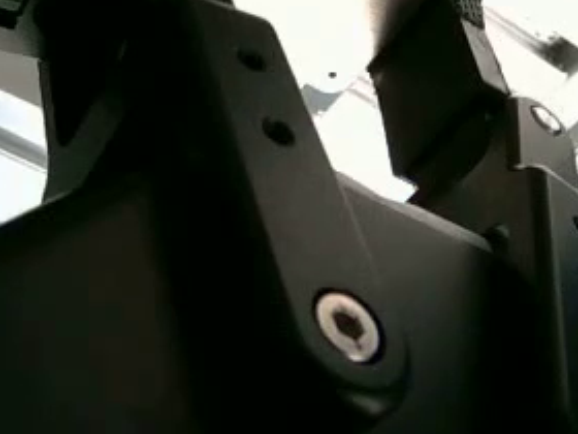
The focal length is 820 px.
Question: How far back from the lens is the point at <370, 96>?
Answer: 23.8 centimeters.

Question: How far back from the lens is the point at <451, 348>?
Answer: 8.8 centimeters.

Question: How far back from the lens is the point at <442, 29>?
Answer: 15.2 centimeters.

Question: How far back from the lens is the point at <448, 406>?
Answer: 8.2 centimeters.

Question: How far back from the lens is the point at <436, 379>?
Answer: 8.3 centimeters.

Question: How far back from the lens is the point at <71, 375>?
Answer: 6.4 centimeters.

